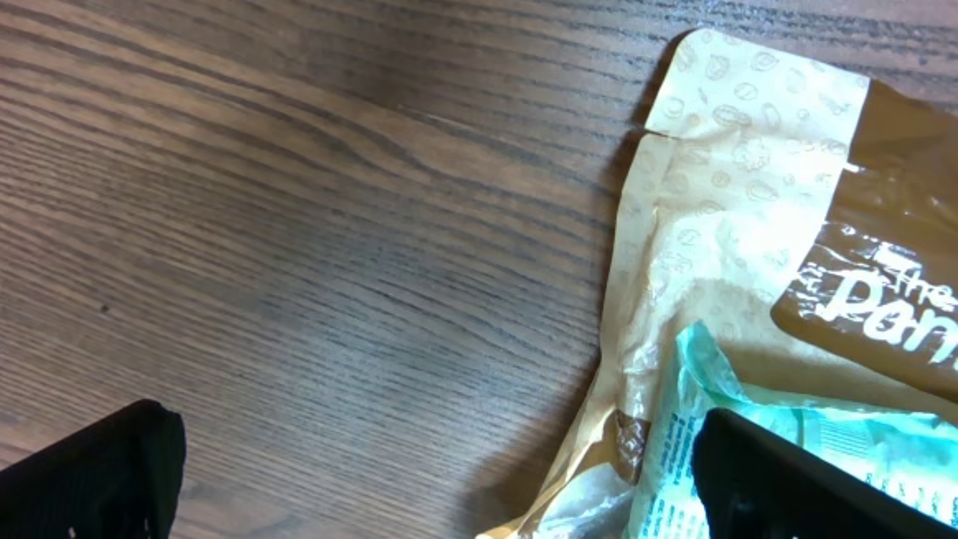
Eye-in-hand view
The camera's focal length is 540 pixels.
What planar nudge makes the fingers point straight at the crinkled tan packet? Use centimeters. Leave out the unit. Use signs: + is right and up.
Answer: 8.3, 2.8
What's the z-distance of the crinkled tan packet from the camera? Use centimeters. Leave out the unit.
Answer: 14.2
